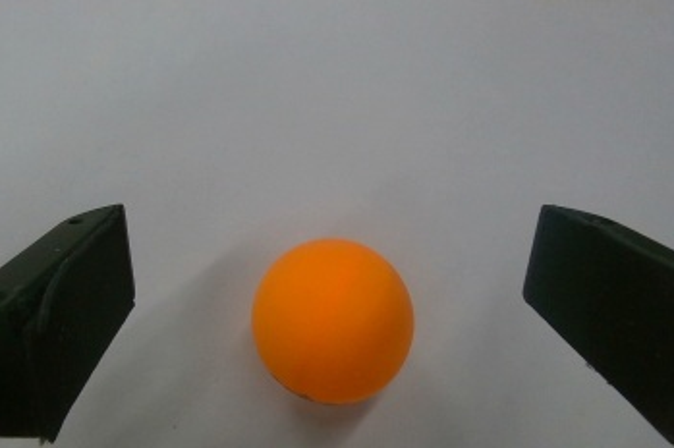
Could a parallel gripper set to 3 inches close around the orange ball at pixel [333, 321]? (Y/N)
Y
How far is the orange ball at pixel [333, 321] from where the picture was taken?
About 9.0 centimeters
